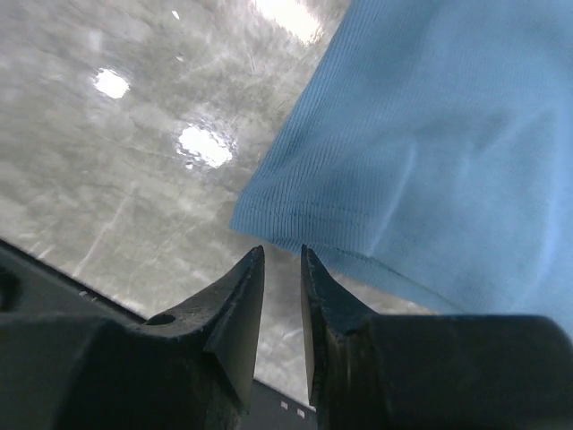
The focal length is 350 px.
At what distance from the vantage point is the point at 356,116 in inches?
5.73

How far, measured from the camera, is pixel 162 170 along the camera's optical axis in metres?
0.156

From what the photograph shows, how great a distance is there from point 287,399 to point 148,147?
0.150m

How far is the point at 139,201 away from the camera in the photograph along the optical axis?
0.160 meters

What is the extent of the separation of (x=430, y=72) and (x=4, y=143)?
18.5 cm

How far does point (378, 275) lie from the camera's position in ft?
0.561

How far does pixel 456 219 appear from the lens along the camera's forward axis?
16.3 centimetres

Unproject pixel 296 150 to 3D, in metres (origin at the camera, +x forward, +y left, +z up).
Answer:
(0.151, -0.001, 0.027)

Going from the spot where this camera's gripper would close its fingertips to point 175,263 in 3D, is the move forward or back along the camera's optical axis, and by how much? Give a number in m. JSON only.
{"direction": "forward", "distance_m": 0.020}

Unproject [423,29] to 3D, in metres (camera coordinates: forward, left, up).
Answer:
(0.139, -0.052, 0.073)

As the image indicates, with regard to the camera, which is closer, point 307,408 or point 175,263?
point 175,263

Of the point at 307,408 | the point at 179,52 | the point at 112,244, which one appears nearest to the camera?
the point at 179,52

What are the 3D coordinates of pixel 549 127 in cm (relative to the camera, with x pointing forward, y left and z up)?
(15.0, -11.1, 3.7)

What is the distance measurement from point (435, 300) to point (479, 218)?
0.151 feet

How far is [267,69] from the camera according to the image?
0.471 feet

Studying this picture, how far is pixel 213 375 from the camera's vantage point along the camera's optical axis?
7.3 centimetres

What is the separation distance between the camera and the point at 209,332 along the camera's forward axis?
0.070 metres

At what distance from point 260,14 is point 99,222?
11.6cm

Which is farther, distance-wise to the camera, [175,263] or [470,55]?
[175,263]

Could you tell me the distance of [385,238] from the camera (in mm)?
164

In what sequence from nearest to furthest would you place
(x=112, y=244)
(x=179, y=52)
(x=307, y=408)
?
(x=179, y=52) → (x=112, y=244) → (x=307, y=408)

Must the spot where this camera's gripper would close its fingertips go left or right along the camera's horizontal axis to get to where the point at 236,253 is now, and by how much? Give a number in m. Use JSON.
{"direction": "left", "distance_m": 0.022}

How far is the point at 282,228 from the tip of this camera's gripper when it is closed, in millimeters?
14

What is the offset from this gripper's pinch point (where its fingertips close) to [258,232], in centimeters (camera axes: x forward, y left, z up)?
(0.8, 1.1, 1.0)

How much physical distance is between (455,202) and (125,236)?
154 millimetres

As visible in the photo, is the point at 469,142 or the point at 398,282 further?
the point at 398,282

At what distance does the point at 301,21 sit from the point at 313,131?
0.043m
